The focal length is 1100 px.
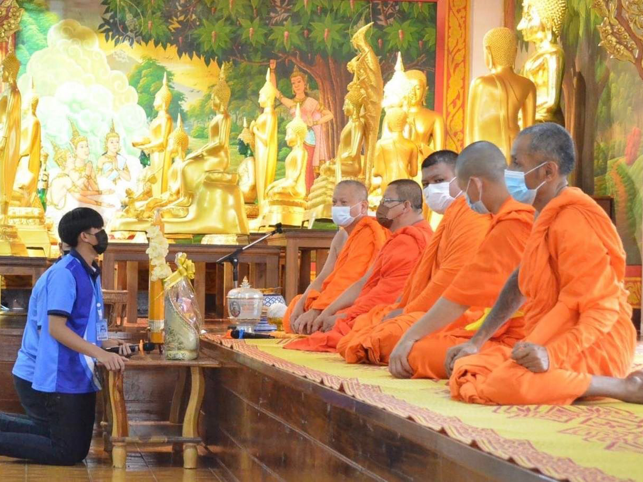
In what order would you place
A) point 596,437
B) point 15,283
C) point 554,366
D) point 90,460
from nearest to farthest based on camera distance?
point 596,437 < point 554,366 < point 90,460 < point 15,283

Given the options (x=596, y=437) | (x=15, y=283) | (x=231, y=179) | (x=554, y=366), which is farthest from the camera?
(x=15, y=283)

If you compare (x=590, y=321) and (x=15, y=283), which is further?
(x=15, y=283)

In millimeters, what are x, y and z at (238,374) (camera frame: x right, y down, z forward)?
(-351, 564, 4651)

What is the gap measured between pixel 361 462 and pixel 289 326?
3.31 meters

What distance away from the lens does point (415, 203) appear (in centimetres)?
510

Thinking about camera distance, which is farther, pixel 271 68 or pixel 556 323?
pixel 271 68

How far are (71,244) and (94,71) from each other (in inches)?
294

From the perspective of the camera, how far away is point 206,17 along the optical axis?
471 inches

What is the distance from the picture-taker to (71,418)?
4.67 metres

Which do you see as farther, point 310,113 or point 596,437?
point 310,113

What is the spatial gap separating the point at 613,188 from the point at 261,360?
5.69m

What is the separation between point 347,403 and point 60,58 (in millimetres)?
9568

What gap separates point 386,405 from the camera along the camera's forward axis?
111 inches

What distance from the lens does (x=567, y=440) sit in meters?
2.42

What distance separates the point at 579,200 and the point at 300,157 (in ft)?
25.3

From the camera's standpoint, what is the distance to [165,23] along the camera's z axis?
11.9m

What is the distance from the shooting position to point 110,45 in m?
11.9

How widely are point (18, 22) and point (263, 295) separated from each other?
275cm

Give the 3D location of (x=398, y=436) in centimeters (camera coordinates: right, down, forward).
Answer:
(19, 47, 266)

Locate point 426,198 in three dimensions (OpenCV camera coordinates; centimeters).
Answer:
(44, -18, 461)

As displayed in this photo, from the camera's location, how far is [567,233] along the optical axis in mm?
3122

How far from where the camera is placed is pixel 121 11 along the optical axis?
11.9 meters
